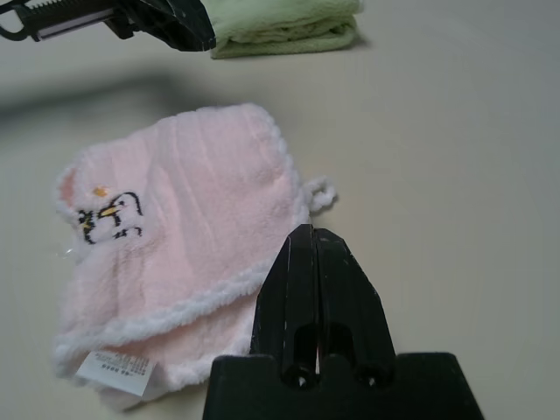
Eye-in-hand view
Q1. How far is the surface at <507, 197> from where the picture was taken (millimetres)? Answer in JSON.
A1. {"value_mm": 259}

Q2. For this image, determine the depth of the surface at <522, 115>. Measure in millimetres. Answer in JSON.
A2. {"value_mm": 328}

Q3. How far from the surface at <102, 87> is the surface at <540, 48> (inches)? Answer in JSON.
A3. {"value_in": 19.9}

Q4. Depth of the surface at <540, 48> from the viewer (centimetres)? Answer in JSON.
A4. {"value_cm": 42.0}

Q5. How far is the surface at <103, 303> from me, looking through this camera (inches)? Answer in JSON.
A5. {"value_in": 5.9}

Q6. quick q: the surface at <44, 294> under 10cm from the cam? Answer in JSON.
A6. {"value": false}

